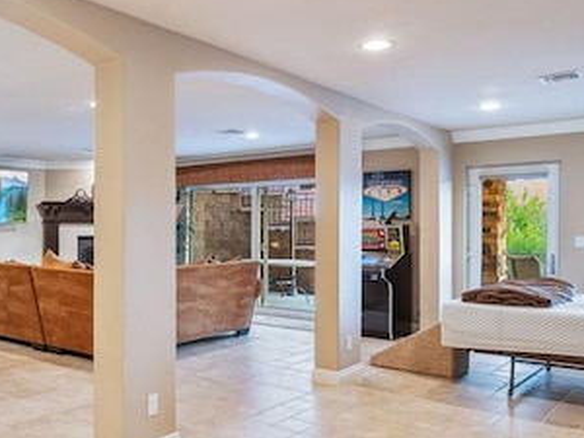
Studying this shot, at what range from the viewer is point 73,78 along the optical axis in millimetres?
4685

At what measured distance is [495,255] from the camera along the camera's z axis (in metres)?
8.19

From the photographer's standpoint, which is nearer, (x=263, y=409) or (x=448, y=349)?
(x=263, y=409)

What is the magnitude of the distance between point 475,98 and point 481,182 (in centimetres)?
227

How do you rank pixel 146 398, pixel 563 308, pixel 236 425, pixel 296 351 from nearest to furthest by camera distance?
pixel 146 398 < pixel 236 425 < pixel 563 308 < pixel 296 351

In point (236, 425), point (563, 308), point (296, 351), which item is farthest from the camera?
point (296, 351)

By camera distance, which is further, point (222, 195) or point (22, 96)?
point (222, 195)

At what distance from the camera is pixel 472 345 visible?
17.2 ft

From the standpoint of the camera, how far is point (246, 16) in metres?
3.39

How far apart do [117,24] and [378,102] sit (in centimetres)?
323

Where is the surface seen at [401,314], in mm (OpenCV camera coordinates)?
(1292, 1186, 8005)

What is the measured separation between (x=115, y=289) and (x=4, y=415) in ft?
5.29

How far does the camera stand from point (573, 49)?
4.47 m

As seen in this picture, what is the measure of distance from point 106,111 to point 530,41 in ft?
8.82

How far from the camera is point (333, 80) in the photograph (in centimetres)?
497

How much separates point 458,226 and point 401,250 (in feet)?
2.33

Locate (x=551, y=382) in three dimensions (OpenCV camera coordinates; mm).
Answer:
(2112, 1382, 5690)

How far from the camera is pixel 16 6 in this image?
8.71 feet

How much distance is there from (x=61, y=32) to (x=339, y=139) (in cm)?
292

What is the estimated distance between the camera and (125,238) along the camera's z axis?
314cm

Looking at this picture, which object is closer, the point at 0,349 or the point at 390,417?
the point at 390,417

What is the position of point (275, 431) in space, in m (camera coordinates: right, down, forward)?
(-0.12, 1.36, 3.97)

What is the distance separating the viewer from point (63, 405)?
4.20 m
